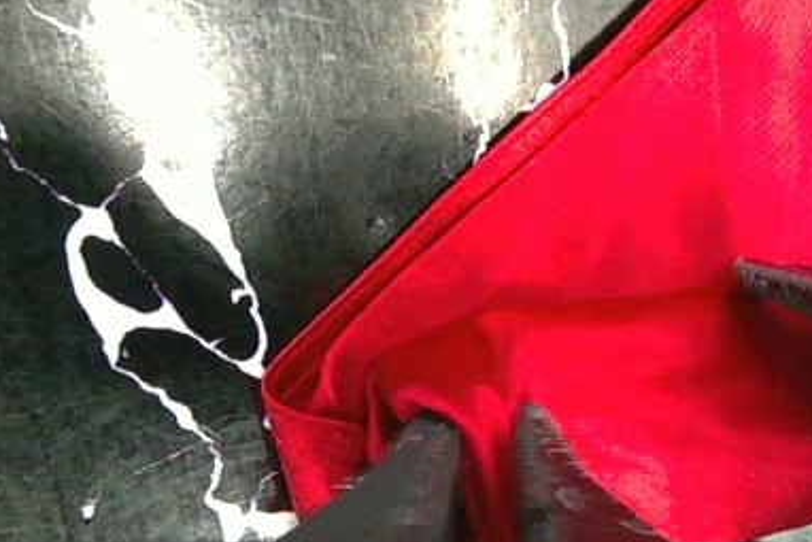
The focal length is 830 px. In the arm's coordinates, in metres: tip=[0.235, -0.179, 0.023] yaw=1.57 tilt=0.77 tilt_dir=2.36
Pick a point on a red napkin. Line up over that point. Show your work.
Red napkin: at (747, 122)
Spot straight below the gripper: (448, 388)
Gap right in the picture: about 0.073 m
Gap up in the picture: about 0.047 m
Picture right, in the arm's axes = (cos(yaw), sin(yaw)) = (cos(1.57), sin(1.57)) = (0.001, 1.000)
Picture up, in the arm's axes = (-sin(yaw), cos(yaw)) = (-1.000, 0.001)
Move = gap right * picture right + gap up * picture up = 0.073 * (0.001, 1.000) + 0.047 * (-1.000, 0.001) = (-0.047, 0.073) m
Target = tip + move = (0.235, -0.179) + (-0.047, 0.073) = (0.188, -0.106) m
Distance to move = sqrt((-0.047)^2 + 0.073^2) = 0.087 m
Lined up before the move (within 0.02 m)? 0.087 >= 0.02, so no
